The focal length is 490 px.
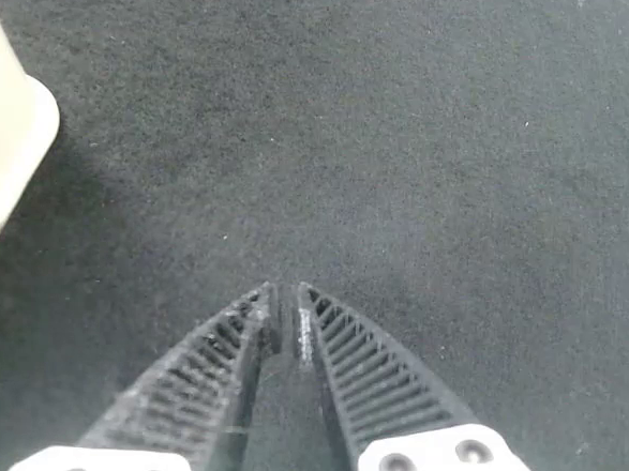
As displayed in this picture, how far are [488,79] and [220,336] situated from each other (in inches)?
7.02

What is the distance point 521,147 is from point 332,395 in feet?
0.541

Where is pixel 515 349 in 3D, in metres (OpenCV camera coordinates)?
(0.077, 0.043, 0.186)

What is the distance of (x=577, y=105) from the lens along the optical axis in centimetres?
23.1

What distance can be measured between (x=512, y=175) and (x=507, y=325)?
0.066 meters

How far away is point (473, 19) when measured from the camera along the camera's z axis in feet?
0.761

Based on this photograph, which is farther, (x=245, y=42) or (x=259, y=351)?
(x=245, y=42)

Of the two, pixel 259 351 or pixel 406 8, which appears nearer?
pixel 259 351

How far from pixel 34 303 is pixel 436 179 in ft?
0.499

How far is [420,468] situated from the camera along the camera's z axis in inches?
2.95

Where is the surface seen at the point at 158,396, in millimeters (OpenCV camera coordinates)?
(-29, 29, 90)

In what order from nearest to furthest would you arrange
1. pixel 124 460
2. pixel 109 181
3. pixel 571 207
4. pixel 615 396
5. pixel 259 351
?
pixel 124 460 < pixel 259 351 < pixel 109 181 < pixel 615 396 < pixel 571 207

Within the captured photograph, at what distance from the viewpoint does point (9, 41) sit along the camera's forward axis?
176 mm

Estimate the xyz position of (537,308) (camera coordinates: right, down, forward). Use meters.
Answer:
(0.088, 0.029, 0.193)

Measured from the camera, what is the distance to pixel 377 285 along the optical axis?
0.180 metres

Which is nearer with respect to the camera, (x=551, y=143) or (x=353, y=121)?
(x=353, y=121)

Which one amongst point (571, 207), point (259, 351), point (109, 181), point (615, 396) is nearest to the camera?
point (259, 351)

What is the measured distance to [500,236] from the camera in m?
0.199

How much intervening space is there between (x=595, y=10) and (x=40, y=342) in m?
0.295

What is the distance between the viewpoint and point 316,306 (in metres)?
0.122

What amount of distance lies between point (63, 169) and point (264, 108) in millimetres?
75

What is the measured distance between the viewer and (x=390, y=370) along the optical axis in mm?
97

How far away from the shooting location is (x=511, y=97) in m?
0.223
